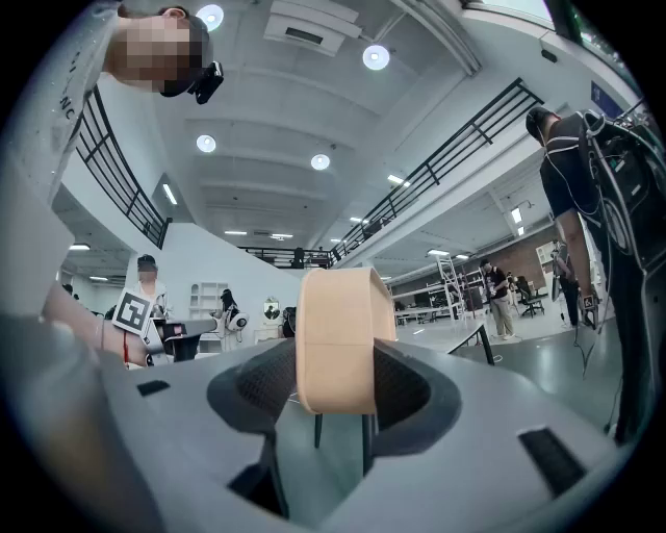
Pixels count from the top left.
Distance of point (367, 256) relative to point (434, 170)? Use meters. About 2.697 meters
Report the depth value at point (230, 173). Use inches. About 188.5 inches
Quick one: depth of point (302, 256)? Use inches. About 253.3 inches
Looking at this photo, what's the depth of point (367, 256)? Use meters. About 4.350 meters
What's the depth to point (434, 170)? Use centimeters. About 273.4 centimeters
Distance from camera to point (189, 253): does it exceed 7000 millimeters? No
